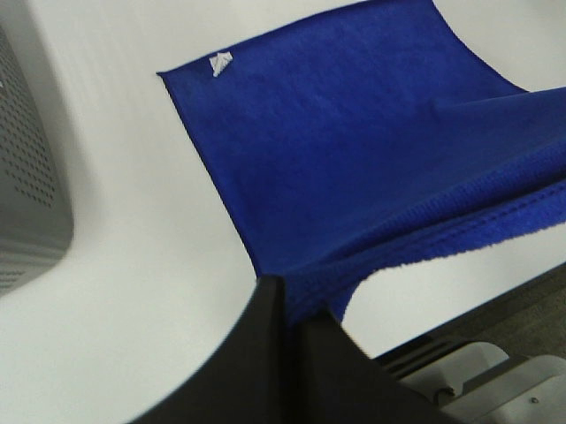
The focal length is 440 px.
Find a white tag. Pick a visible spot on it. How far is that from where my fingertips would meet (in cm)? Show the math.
Where the fingertips would meet: pixel (281, 307), depth: about 12.1 cm
White tag: pixel (219, 64), depth: about 49.1 cm
Forward = object depth - fingertip depth = 49.1 - 12.1 = 37.0 cm
Right of the fingertips: about -6.9 cm
Down from the fingertips: about -17.6 cm
Total distance = sqrt(forward^2 + right^2 + down^2) = sqrt(37.0^2 + (-6.9)^2 + (-17.6)^2) = 41.5 cm
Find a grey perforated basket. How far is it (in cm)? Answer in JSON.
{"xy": [26, 194], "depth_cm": 32.6}
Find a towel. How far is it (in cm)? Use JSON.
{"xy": [354, 150], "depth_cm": 48.4}
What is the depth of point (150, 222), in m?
0.443
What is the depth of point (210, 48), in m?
0.496
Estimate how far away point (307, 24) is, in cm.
51.5
